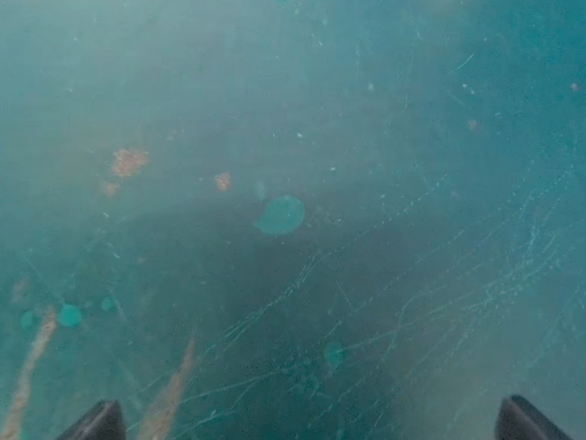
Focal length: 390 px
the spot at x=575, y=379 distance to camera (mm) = 147
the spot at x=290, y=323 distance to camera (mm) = 149
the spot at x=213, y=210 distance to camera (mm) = 161
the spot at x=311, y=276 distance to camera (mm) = 155
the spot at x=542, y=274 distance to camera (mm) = 159
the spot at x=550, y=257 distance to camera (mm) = 161
